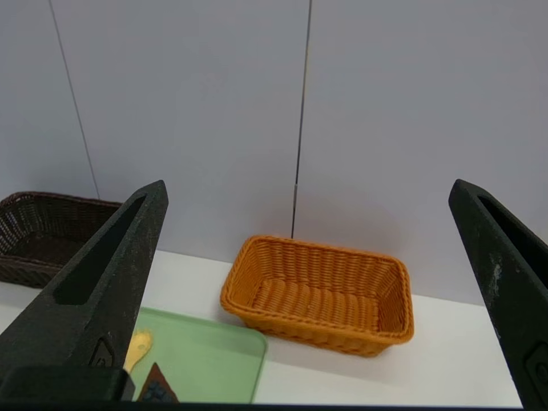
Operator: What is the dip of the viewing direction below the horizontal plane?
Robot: 33°
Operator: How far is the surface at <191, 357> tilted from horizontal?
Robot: 1°
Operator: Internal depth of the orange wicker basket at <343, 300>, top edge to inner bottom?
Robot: 8 centimetres
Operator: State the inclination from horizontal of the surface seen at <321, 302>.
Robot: 0°
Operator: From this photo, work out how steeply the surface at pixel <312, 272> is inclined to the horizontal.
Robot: 74°
